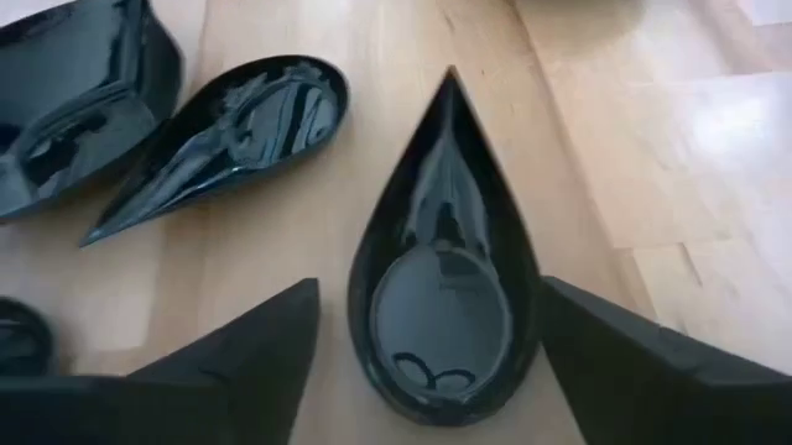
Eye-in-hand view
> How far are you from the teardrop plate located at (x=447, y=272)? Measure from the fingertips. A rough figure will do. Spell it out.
eleven millimetres
